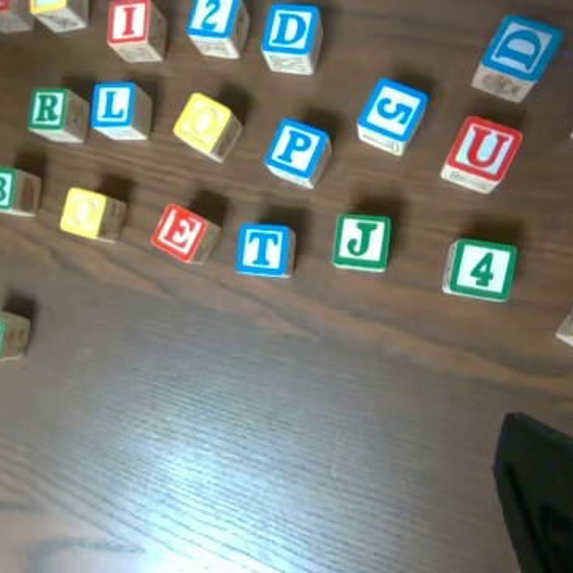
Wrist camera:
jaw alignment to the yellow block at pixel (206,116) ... 0.008m to the left, 0.032m up.
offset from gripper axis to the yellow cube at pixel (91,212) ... 0.085m to the left, 0.029m down.
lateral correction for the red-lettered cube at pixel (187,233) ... Left.
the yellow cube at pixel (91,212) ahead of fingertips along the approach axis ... 0.264m.
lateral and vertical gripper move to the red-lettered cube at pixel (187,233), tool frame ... 0.020m to the left, 0.035m down.
